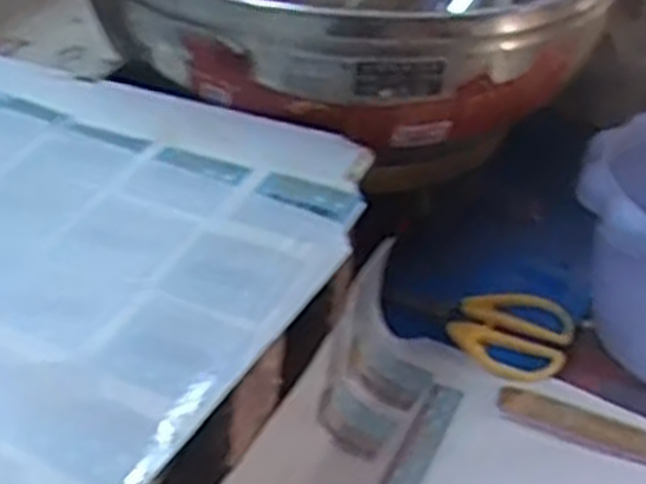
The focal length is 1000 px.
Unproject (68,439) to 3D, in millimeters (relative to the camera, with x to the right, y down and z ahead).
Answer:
(-85, 66, 336)

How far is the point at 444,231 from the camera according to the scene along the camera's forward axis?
604 mm

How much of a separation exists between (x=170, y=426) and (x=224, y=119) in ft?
0.661

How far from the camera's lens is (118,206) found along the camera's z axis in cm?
44.1

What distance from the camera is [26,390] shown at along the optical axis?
35.2 centimetres

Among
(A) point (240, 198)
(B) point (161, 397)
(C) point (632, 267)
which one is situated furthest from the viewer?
(C) point (632, 267)

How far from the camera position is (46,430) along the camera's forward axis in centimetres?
33.8

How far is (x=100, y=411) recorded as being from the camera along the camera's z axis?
34.6 cm

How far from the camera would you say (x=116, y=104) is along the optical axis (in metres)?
0.516

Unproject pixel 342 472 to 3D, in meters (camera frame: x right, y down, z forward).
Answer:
(0.009, 0.112, 0.492)

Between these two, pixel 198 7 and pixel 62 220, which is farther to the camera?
pixel 198 7

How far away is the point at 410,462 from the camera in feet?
1.657

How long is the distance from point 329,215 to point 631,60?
35.5cm

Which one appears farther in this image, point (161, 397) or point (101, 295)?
point (101, 295)

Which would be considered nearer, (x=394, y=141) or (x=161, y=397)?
(x=161, y=397)

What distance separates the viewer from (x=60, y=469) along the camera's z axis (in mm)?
327

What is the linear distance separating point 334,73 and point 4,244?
0.168 metres

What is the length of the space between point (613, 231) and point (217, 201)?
0.202 m

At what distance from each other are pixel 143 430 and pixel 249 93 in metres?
0.210

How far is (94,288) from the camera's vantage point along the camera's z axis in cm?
39.6

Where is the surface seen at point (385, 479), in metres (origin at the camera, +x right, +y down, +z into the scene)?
(0.030, 0.116, 0.498)

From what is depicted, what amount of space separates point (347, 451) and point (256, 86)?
0.189m

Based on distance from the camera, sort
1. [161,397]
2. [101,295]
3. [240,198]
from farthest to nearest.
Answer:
[240,198], [101,295], [161,397]
